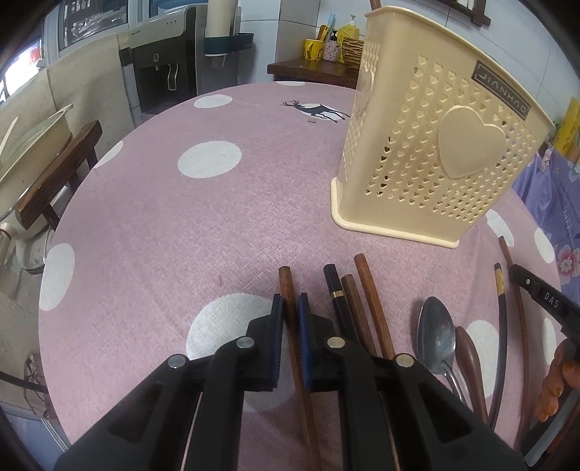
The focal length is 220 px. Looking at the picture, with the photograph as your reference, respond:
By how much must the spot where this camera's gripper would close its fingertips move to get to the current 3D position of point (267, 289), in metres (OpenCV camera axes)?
(-0.014, -0.007, 0.005)

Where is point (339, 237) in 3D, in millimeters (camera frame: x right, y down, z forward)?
(36, -5, 164)

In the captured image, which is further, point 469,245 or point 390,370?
point 469,245

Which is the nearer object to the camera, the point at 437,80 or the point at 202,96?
the point at 437,80

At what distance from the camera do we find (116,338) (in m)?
0.101

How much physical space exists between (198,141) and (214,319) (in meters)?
0.207

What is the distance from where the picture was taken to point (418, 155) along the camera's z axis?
0.108 metres

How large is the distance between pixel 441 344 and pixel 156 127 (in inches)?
16.02

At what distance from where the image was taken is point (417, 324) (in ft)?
0.419

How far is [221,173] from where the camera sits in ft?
0.639

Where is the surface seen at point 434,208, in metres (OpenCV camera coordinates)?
(0.108, -0.027, 0.141)

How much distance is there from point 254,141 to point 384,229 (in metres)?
0.170

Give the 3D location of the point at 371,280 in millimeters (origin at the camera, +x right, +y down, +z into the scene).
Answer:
(54, 24, 140)

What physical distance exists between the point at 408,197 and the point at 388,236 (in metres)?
0.040

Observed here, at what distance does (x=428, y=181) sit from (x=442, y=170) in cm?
1.3

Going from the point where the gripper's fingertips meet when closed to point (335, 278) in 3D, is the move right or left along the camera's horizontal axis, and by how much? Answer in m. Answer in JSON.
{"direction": "right", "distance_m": 0.029}

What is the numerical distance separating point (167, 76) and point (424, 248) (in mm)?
864

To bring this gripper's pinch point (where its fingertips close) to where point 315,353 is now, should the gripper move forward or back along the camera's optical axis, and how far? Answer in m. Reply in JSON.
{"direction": "back", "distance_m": 0.059}

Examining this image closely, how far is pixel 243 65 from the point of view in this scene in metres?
0.651

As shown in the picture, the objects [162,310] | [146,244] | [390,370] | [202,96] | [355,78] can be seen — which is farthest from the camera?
[355,78]

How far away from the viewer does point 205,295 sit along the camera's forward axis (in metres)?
0.128

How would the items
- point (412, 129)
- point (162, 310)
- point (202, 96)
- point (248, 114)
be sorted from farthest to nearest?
point (202, 96) > point (248, 114) > point (162, 310) > point (412, 129)

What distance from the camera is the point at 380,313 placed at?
12.8 cm

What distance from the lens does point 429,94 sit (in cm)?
7.4

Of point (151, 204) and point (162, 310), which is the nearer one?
point (162, 310)

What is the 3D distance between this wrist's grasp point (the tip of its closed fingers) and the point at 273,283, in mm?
16

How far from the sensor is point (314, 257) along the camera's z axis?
0.497ft
